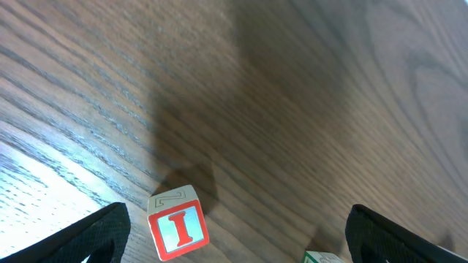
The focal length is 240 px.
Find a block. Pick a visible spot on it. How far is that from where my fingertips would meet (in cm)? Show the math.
Where the fingertips would meet: pixel (233, 215), depth ≈ 9.5 cm
Block: pixel (176, 219), depth ≈ 13.6 cm
Ahead = object depth − fingertip depth = 13.6 − 9.5 = 4.1 cm
Right of the fingertips ≈ -3.3 cm
Down from the fingertips ≈ 1.7 cm
Distance = √(ahead² + right² + down²) = √(4.1² + (-3.3)² + 1.7²) = 5.5 cm
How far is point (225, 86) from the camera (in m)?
0.17
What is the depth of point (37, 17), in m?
0.13
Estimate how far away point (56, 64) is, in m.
0.14
